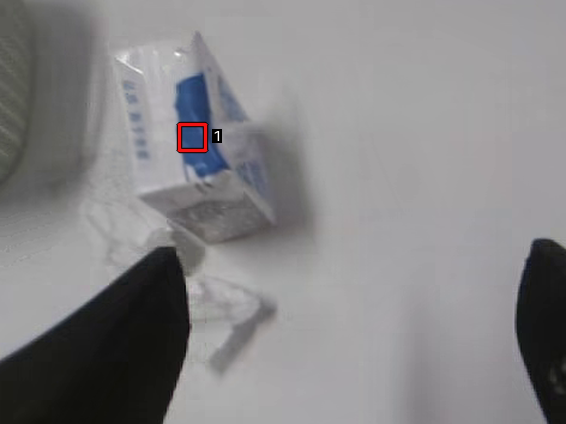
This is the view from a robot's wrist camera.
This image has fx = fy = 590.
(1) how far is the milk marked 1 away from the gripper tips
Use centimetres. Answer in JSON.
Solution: {"answer_cm": 12.4}
